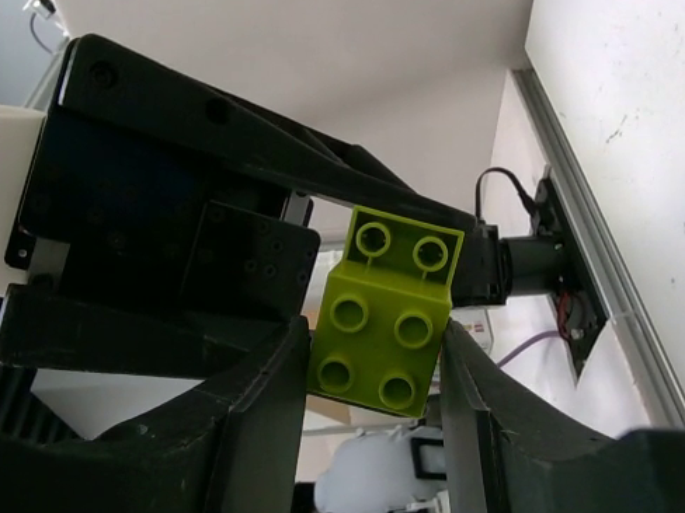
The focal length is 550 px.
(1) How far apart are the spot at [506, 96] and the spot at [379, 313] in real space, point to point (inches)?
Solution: 26.0
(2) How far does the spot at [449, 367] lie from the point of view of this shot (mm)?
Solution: 115
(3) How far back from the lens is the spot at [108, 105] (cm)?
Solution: 16.1
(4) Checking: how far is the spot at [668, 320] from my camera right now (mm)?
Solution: 368
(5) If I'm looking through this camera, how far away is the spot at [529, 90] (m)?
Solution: 0.662
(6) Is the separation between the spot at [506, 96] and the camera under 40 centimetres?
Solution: no
